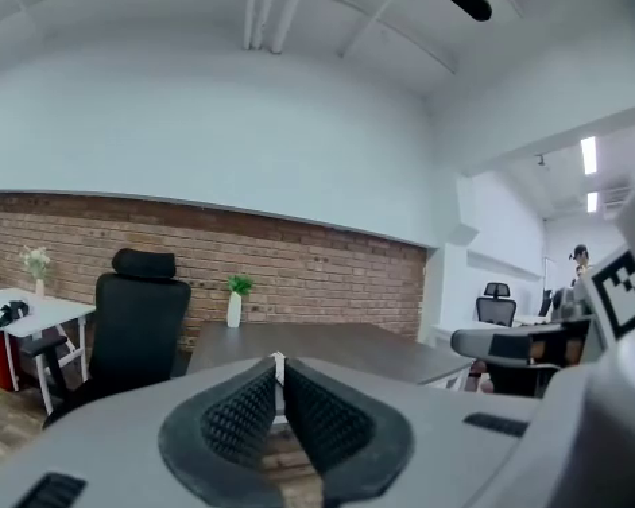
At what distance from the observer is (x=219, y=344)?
75.3 cm

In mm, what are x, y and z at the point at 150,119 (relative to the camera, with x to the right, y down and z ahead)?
(-980, -857, 854)

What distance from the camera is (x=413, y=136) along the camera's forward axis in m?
1.820

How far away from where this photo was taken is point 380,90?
5.646 feet

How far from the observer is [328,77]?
1453mm

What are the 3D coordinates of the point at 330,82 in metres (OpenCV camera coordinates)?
(0.172, -1.441, 1.457)

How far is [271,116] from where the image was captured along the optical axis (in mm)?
1199

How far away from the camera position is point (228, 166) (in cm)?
105.6

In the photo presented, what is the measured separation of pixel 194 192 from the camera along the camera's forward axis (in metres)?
0.965

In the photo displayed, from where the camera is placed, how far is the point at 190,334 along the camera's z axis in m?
1.016

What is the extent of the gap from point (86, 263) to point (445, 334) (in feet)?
8.495

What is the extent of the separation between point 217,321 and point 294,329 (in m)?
0.461

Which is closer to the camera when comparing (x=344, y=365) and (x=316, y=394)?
(x=316, y=394)

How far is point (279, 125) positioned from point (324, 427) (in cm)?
149.4

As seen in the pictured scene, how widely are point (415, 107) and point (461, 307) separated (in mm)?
2139

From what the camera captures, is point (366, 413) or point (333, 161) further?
point (333, 161)

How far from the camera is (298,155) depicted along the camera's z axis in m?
1.256

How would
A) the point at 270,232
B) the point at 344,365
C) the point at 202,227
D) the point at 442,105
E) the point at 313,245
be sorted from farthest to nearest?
the point at 442,105 → the point at 313,245 → the point at 270,232 → the point at 202,227 → the point at 344,365

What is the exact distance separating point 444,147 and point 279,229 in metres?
1.902

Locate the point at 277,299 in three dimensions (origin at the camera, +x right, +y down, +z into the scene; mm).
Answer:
(-254, 295, 1264)

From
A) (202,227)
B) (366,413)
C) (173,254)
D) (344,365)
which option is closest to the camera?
(366,413)

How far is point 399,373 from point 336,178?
118.1 cm

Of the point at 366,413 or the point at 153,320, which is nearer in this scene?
the point at 366,413
